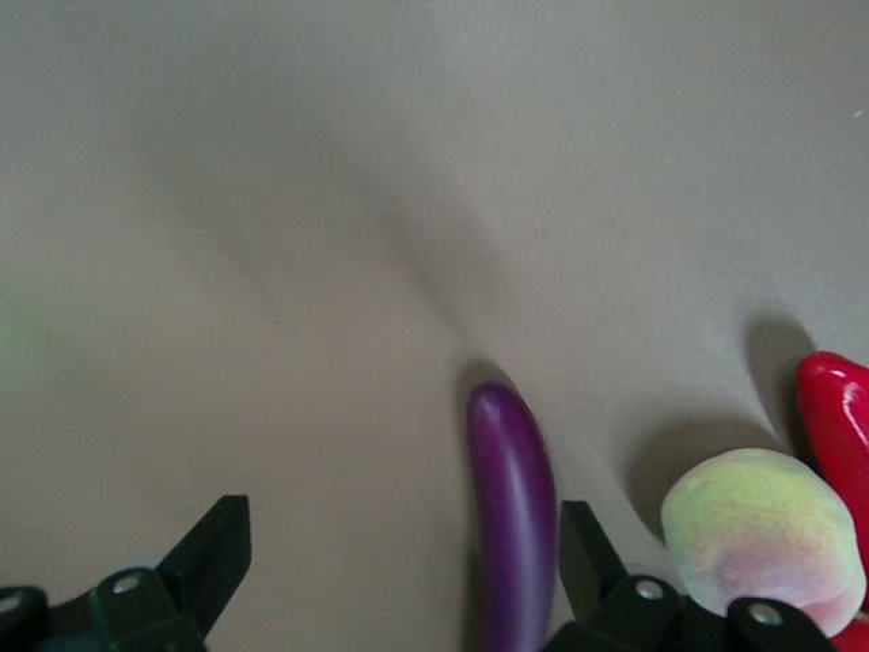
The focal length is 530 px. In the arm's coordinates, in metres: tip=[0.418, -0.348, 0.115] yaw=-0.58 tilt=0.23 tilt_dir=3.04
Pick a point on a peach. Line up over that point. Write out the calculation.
Peach: at (755, 526)
Spot straight below the gripper: (464, 408)
Offset right in the picture ≈ 0.126 m
Offset up in the picture ≈ -0.028 m
Picture right, in the arm's axes = (cos(yaw), sin(yaw)) = (cos(-0.58), sin(-0.58)) = (0.836, -0.548)
Picture up, in the arm's axes = (-sin(yaw), cos(yaw)) = (0.548, 0.836)
Move = offset right · picture right + offset up · picture up = 0.126 · (0.836, -0.548) + (-0.028) · (0.548, 0.836) = (0.090, -0.092) m
Goal = tip + move = (0.418, -0.348) + (0.090, -0.092) = (0.508, -0.440) m
Length of the move = √(0.090² + (-0.092)²) = 0.129 m
Lined up before the move (within 0.02 m)? 0.129 ≥ 0.02, so no
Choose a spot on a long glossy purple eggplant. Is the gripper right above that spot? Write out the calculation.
Long glossy purple eggplant: at (511, 469)
Spot straight below the gripper: (464, 408)
Offset right in the picture ≈ 0.027 m
Offset up in the picture ≈ -0.016 m
Picture right, in the arm's axes = (cos(yaw), sin(yaw)) = (cos(-0.58), sin(-0.58)) = (0.836, -0.548)
Picture up, in the arm's axes = (-sin(yaw), cos(yaw)) = (0.548, 0.836)
Move = offset right · picture right + offset up · picture up = 0.027 · (0.836, -0.548) + (-0.016) · (0.548, 0.836) = (0.014, -0.028) m
Goal = tip + move = (0.418, -0.348) + (0.014, -0.028) = (0.432, -0.376) m
Length of the move = √(0.014² + (-0.028)²) = 0.031 m
Lined up (within 0.02 m)? 0.031 ≥ 0.02, so no
